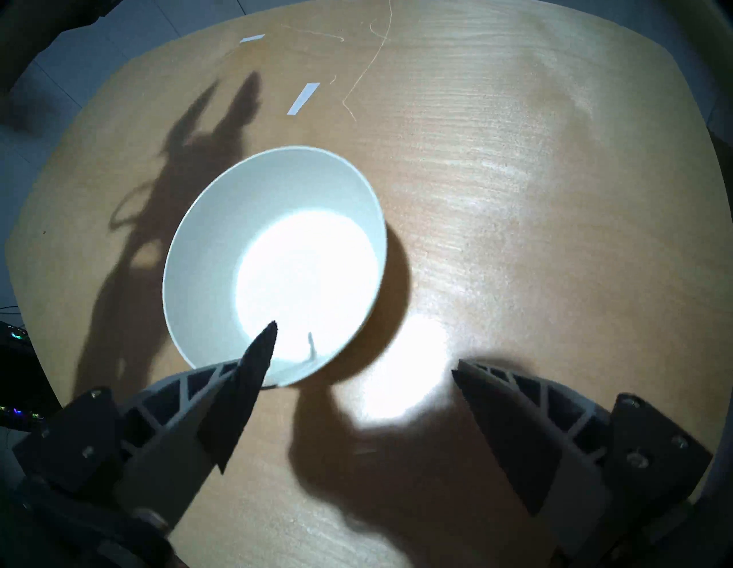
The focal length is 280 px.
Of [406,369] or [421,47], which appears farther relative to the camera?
[421,47]

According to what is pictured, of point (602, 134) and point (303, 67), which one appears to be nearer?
point (602, 134)

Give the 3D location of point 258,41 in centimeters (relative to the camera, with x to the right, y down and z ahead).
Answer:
(-13.8, -32.2, 31.5)

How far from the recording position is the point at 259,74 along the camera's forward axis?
275mm

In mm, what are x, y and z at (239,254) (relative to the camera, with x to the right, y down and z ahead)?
(-84, -20, 186)

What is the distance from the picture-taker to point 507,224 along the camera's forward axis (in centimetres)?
15.2

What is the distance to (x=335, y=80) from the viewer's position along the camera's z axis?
9.27 inches

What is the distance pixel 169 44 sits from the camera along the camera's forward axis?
45.5 centimetres

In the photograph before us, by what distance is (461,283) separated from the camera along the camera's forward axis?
14.9 centimetres

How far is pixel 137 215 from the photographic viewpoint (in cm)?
24.7

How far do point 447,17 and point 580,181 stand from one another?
0.236m

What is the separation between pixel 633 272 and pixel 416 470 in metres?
0.152

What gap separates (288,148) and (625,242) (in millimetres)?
193

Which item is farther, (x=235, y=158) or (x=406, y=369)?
(x=235, y=158)

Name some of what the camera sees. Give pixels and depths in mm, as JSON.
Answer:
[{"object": "counter", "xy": [515, 199], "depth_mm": 156}, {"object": "white bowl", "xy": [273, 253], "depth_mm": 183}]

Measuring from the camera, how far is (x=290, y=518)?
13.0cm

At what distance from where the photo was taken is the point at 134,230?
0.240 meters

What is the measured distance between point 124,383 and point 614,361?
0.314m
